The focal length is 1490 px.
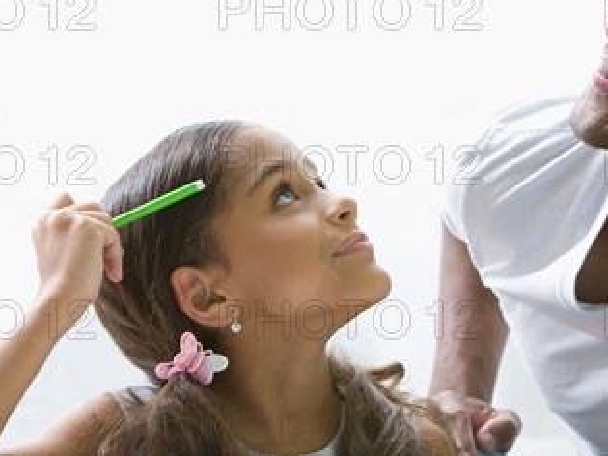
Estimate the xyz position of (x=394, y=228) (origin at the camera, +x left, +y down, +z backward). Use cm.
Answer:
(-12, 0, -194)

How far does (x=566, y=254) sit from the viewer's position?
1527 mm

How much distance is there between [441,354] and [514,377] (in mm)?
379

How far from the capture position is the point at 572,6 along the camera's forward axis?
1.92 metres

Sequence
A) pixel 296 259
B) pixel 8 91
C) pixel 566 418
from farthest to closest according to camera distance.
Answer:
pixel 8 91 → pixel 566 418 → pixel 296 259

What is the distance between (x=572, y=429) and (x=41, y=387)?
0.65 m

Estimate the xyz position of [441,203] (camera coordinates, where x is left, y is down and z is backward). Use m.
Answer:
(-0.17, -0.03, -1.83)

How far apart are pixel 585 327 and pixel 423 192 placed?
516mm

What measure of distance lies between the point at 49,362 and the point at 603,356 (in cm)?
70

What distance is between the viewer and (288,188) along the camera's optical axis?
133 cm

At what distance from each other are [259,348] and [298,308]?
0.19 feet

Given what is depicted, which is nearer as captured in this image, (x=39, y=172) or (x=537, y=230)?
(x=537, y=230)

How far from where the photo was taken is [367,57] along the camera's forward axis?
1920 mm

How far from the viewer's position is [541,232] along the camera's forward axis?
1566 mm

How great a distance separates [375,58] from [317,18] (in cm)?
9

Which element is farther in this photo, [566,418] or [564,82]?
[564,82]

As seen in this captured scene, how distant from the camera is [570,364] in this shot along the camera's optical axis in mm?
1506

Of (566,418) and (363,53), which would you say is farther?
(363,53)

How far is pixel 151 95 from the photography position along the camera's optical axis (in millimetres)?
1867

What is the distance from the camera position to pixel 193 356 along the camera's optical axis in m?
1.29

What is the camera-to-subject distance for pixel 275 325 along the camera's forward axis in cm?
133

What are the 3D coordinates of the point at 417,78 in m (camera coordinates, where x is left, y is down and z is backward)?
(-0.15, -0.19, -1.92)

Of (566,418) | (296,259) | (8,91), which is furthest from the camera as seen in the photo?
(8,91)
